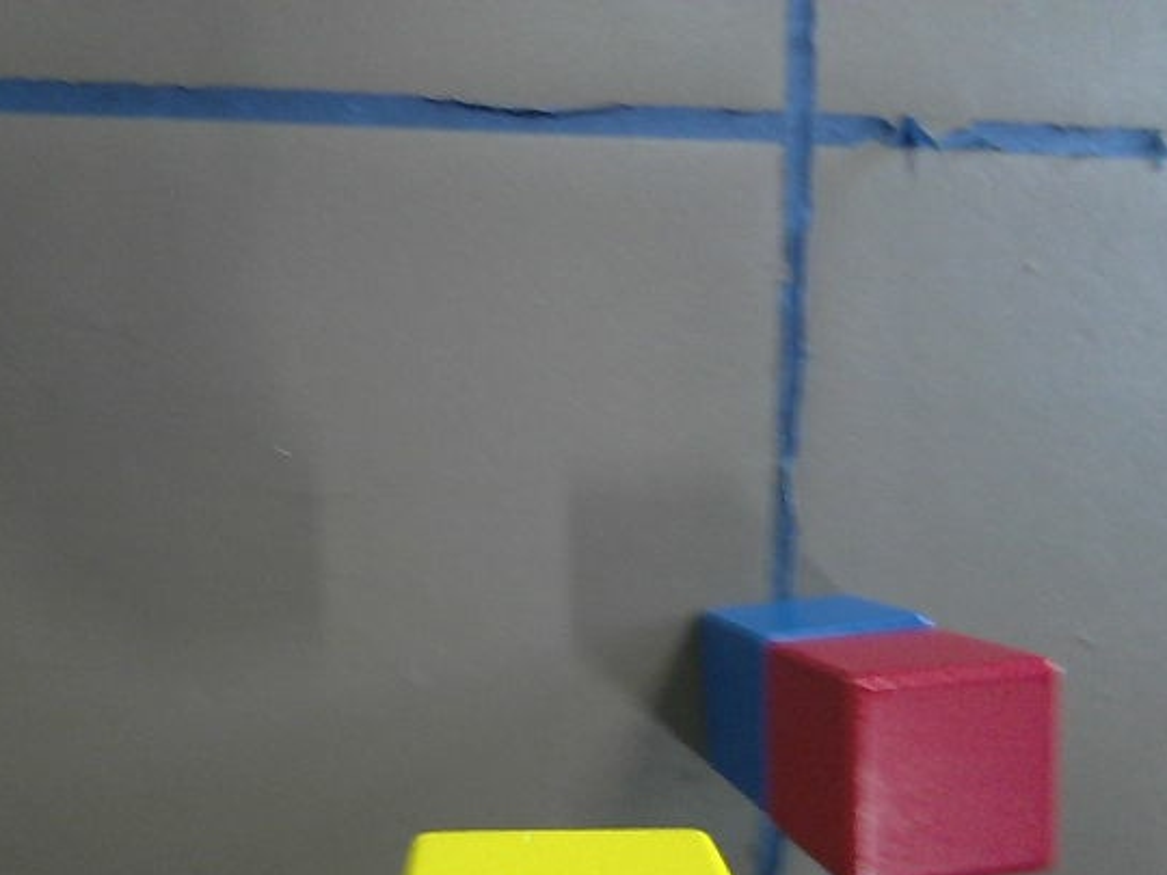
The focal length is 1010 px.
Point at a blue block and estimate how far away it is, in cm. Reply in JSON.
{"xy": [738, 636], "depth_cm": 28.6}
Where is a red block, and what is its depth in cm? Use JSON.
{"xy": [910, 739], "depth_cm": 22.3}
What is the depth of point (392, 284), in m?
0.296
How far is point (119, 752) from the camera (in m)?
0.292
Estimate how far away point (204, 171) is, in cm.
28.6
